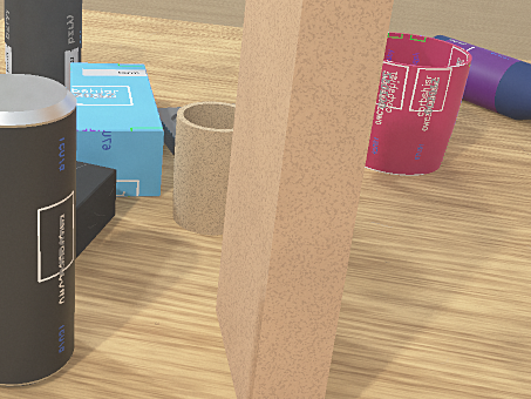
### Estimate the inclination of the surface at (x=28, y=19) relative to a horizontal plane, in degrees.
90 degrees.

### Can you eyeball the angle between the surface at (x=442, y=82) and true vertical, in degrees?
1 degree.

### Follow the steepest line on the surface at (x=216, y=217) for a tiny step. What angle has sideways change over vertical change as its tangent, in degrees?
2 degrees.

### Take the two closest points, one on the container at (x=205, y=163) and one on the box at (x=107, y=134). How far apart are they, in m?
0.015 m.

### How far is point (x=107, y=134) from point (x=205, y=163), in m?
0.076 m.

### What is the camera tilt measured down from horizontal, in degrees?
27 degrees.

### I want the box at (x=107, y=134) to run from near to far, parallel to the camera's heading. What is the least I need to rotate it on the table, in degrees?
17 degrees.

